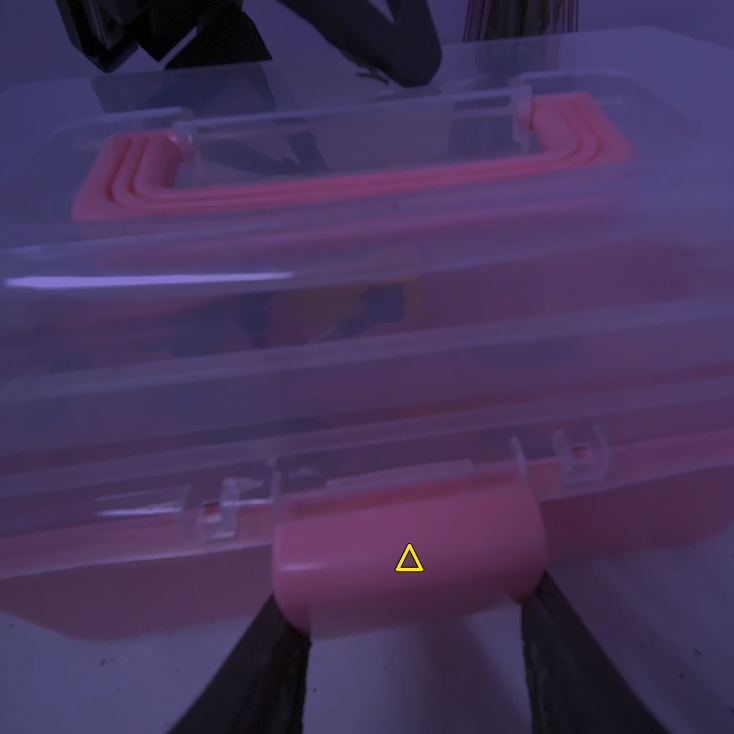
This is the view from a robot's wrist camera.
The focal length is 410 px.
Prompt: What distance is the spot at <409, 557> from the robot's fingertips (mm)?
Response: 28 mm.

